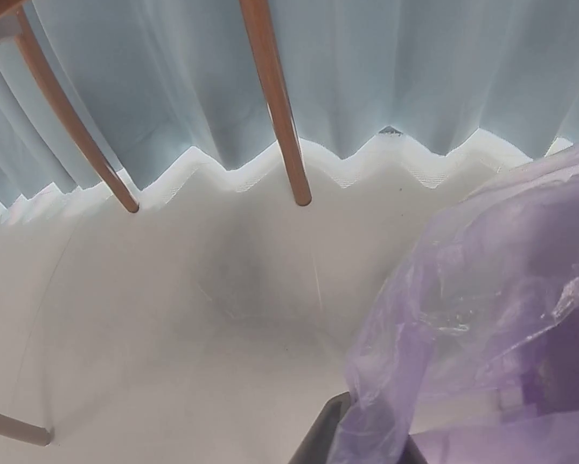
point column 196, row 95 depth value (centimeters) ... 41.8
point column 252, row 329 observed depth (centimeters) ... 36.7
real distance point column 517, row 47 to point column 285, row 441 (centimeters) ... 68.4
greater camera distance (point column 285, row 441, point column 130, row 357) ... point column 130, row 357
